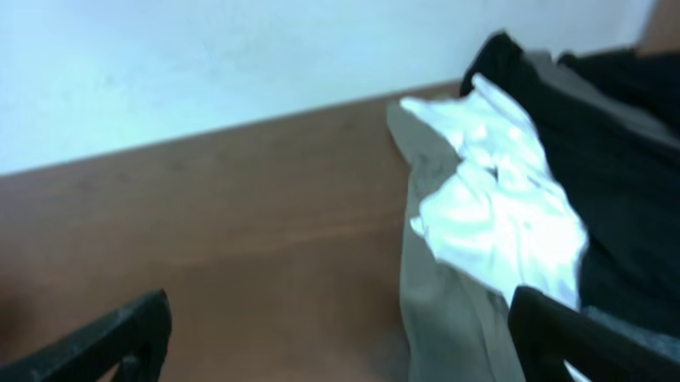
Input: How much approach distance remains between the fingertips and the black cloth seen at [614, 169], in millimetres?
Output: roughly 284 millimetres
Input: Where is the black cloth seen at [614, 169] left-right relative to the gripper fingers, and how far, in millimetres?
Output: 306 millimetres right
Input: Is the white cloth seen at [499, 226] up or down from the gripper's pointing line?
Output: down
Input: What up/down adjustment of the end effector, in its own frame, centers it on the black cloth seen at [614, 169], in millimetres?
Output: 65 millimetres down
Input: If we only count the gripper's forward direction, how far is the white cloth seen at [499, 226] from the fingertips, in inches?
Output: roughly 8.9 inches
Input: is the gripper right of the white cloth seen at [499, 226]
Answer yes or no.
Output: no
